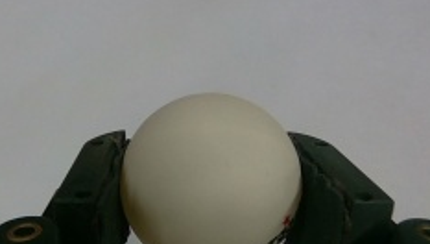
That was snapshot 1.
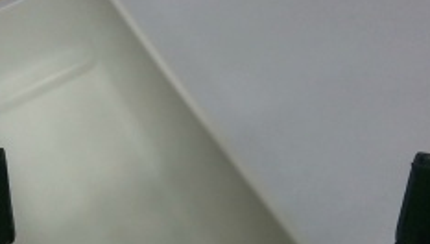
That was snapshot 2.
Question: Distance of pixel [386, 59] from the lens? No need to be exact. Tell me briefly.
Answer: I'd say 29 centimetres.

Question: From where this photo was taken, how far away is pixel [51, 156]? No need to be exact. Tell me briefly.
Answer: It's 24 centimetres away.

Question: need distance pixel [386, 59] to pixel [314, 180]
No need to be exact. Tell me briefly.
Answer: About 11 centimetres.

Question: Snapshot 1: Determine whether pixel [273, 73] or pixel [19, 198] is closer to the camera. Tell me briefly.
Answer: Going with pixel [19, 198].

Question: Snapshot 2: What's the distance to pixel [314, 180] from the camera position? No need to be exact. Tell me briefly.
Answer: Looks like 24 centimetres.

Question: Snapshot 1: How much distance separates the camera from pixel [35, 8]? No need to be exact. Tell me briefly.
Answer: Maybe 32 centimetres.

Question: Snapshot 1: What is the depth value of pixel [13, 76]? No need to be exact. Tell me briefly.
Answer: Its depth is about 28 centimetres.

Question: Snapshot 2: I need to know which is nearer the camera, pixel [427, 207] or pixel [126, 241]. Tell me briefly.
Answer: Pixel [427, 207] is the nearer one.

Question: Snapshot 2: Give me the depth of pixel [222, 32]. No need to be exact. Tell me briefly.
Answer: Pixel [222, 32] sits about 30 centimetres away.

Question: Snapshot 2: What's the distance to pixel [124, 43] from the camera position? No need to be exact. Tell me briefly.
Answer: Pixel [124, 43] sits about 20 centimetres away.

